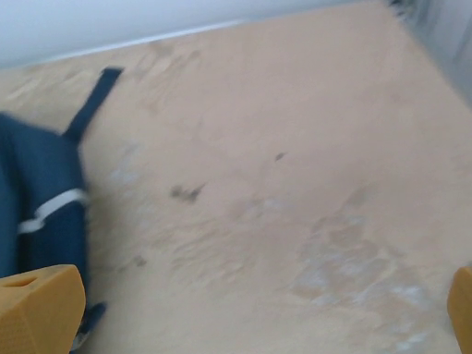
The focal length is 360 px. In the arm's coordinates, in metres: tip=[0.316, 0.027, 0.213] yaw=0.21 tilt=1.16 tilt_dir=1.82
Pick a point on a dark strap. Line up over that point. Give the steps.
Dark strap: pixel (90, 104)
Going straight down, the gripper lands: below the image
Gap right in the image: about -0.239 m
Gap up in the image: about 0.299 m
Image right, in the arm's axes = (cos(yaw), sin(yaw)) = (cos(0.21), sin(0.21)) = (0.978, 0.208)
Image up, in the arm's axes = (-sin(yaw), cos(yaw)) = (-0.208, 0.978)
Move = gap right * image right + gap up * image up = -0.239 * (0.978, 0.208) + 0.299 * (-0.208, 0.978) = (-0.296, 0.243) m
Goal = tip + move = (0.316, 0.027) + (-0.296, 0.243) = (0.020, 0.270) m
Distance to move = sqrt((-0.296)^2 + 0.243^2) = 0.383 m
Lined up already (within 0.02 m)? 0.383 >= 0.02, so no
